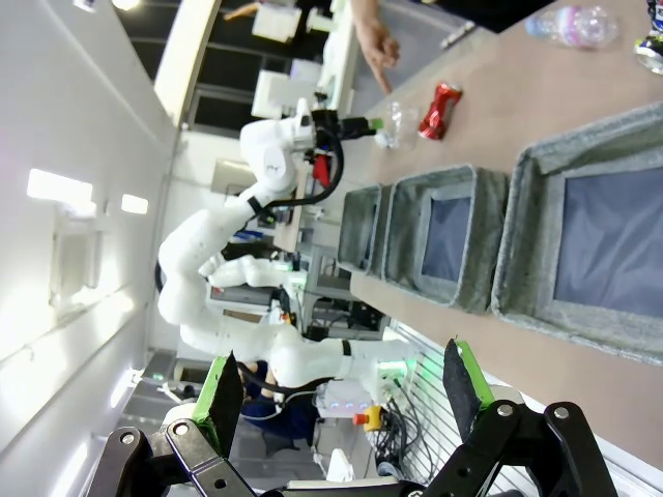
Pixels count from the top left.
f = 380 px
| closer to camera (the spot at pixel x=291, y=472 vs the spot at pixel x=422, y=143) | spot at pixel x=422, y=143 |
| the spot at pixel x=66, y=402 observed depth (m) | 2.598 |
| depth to the spot at pixel x=353, y=192 (m) | 1.085 |
